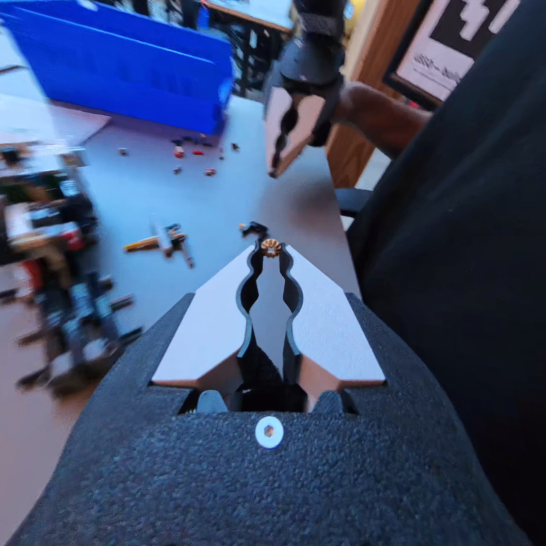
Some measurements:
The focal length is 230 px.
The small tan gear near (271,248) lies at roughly fourteen centimetres from the camera.
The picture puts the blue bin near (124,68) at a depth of thirty-four centimetres.
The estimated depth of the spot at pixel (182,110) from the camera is thirty-eight centimetres.
